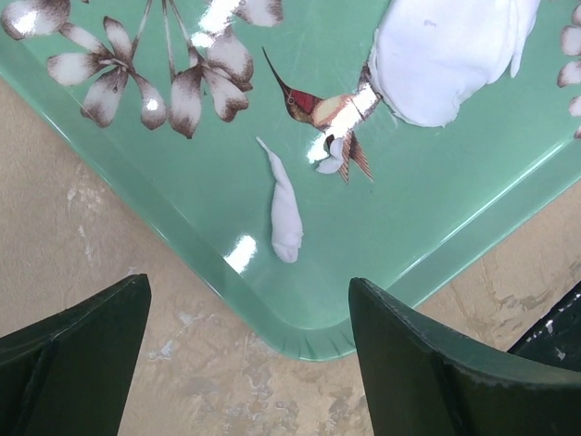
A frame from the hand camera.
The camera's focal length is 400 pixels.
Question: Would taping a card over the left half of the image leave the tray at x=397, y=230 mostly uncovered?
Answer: yes

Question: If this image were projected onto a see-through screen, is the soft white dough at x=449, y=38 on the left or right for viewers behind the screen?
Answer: left

